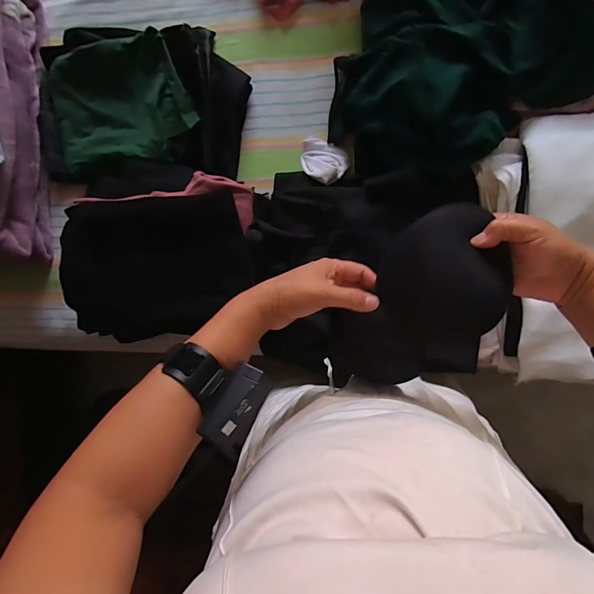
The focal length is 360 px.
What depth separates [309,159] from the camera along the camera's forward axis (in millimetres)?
604

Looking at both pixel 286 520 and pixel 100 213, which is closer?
pixel 286 520

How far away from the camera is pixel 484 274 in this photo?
1.199ft

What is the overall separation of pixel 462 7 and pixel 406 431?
0.561m

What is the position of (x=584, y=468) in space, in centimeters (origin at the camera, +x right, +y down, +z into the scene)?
(96.8, 57.8, 122.3)

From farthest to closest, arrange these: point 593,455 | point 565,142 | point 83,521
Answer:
point 593,455 > point 565,142 > point 83,521

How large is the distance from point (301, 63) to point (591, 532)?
5.539ft

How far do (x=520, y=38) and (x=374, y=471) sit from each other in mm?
584

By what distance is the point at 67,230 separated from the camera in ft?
1.958

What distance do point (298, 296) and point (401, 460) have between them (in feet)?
0.561

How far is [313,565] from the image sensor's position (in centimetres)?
20.5

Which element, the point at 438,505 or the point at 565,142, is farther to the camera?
the point at 565,142

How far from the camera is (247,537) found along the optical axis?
0.879ft

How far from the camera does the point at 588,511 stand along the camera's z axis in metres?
1.244

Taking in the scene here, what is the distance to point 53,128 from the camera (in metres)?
0.673

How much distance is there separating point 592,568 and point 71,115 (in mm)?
857

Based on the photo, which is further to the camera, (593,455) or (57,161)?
(593,455)

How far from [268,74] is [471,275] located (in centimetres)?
51.5

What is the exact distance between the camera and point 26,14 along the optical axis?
2.096 feet

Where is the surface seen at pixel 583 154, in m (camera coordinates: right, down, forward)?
(0.391, -0.194, 0.495)

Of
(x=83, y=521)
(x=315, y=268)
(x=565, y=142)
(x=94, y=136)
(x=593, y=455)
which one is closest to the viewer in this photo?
(x=83, y=521)

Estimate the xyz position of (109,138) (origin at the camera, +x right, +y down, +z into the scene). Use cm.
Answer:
(-32.7, -27.7, 63.3)

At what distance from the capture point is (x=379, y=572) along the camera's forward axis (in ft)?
0.649
